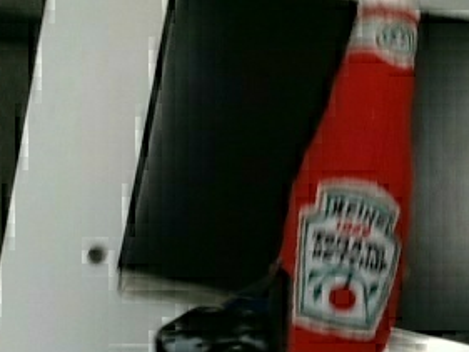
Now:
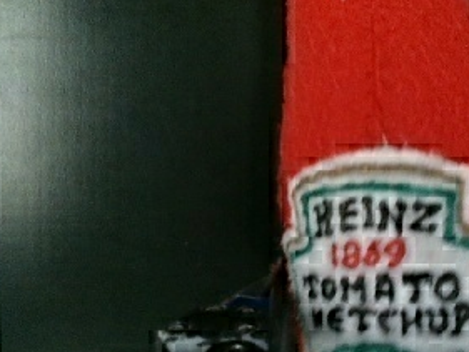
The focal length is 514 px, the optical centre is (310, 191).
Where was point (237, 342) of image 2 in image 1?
on the gripper
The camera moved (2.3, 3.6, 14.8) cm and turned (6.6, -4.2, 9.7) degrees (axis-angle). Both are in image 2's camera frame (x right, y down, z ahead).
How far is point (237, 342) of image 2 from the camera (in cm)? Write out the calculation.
Match in image 1: it moves with the camera, so can't triangulate
Estimated depth ≈ 10.4 cm
